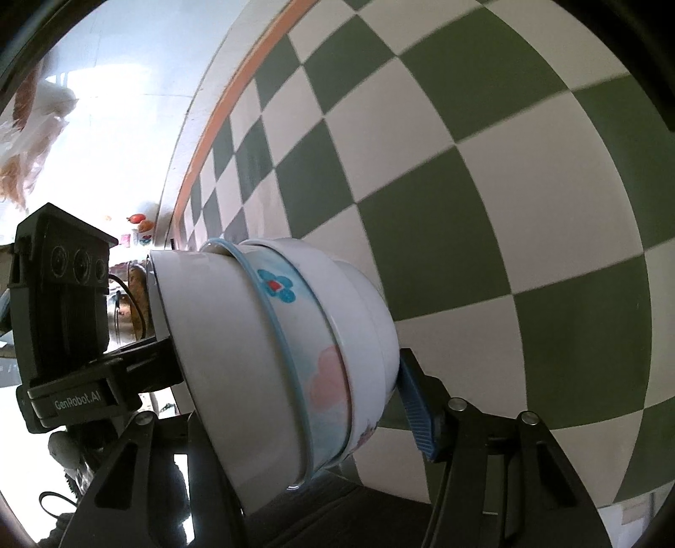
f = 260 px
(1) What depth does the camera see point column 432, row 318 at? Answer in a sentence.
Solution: Point column 432, row 318 has a depth from the camera of 0.130 metres.
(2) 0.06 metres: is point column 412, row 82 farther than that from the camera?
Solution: yes
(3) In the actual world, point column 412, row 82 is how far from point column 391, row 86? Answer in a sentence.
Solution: As the crow flies, point column 412, row 82 to point column 391, row 86 is 0.014 metres.
